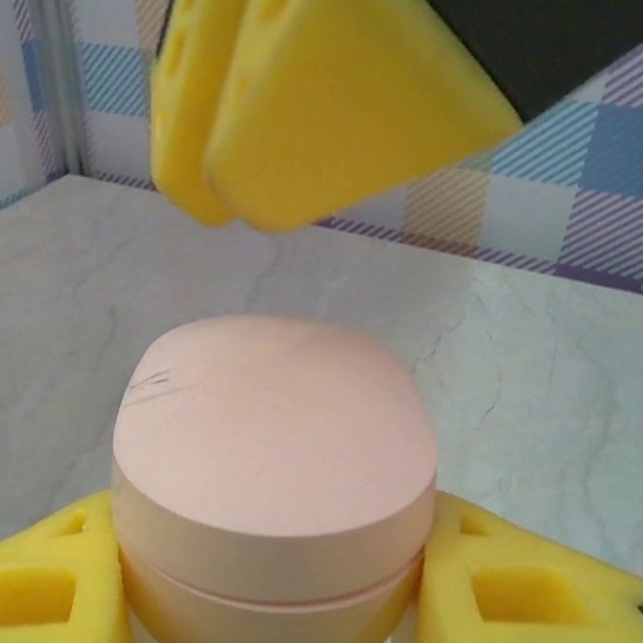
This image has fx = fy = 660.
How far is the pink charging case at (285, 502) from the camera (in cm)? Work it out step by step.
Physical size ~ 3.5 cm
Edge pixels: (113, 495), (433, 509)
Size in pixels = sqrt((433 - 113)**2 + (509 - 495)**2) = 320 px
Distance = focal length * physical size / size in pixels = 660 * 3.5 / 320 = 7.2 cm
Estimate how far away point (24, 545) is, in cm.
7.2
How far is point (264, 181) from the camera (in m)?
0.09
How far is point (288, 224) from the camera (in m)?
0.10
